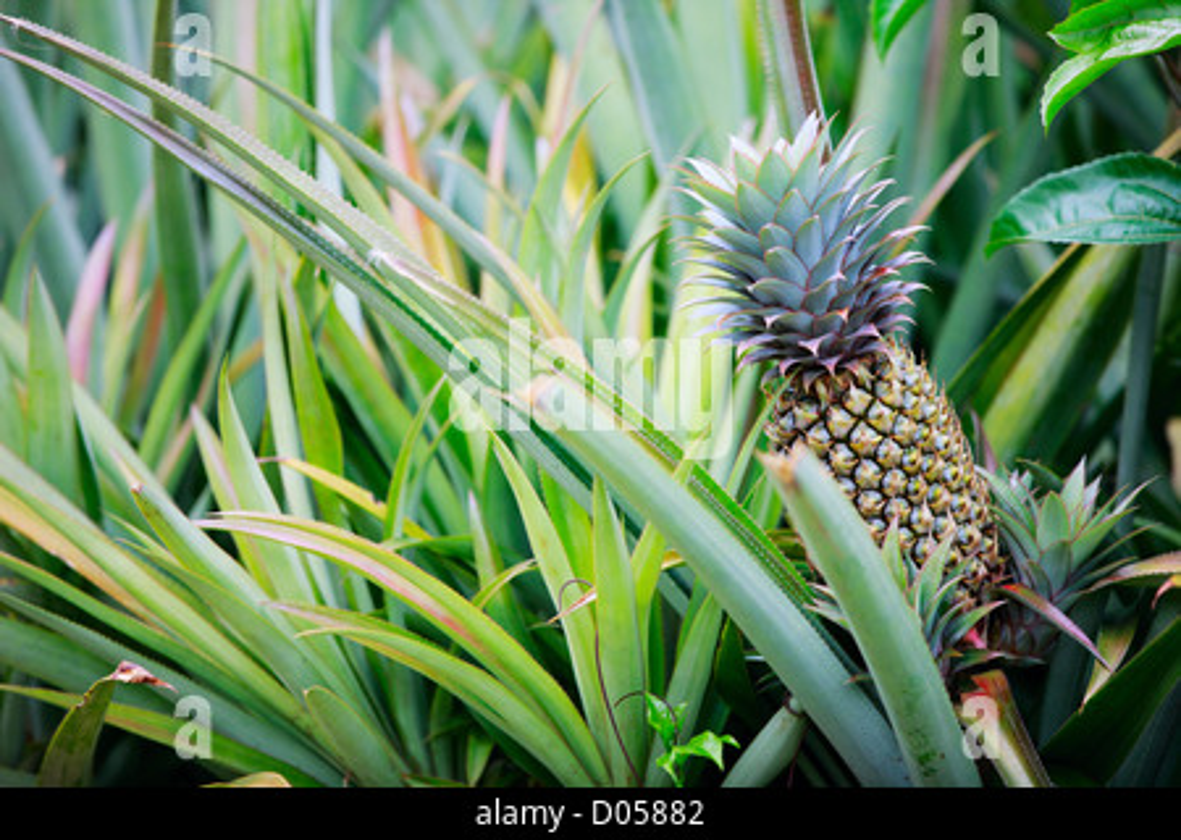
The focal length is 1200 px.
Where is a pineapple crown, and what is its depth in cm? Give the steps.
Location: (799, 255)
Edges: (741, 140), (838, 371)
Apparent span = sqrt((838 - 741)^2 + (371 - 140)^2) = 251 px
True span: about 14.8 cm
Depth = focal length * true span / apparent span = 1200 * 14.8 / 251 = 70.8 cm
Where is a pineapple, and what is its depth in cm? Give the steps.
Location: (841, 337)
Edges: (736, 143), (972, 599)
Apparent span = sqrt((972 - 736)^2 + (599 - 143)^2) = 513 px
True span: about 30.4 cm
Depth = focal length * true span / apparent span = 1200 * 30.4 / 513 = 71.1 cm
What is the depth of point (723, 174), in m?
0.718
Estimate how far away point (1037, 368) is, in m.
0.903
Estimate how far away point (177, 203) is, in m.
0.974
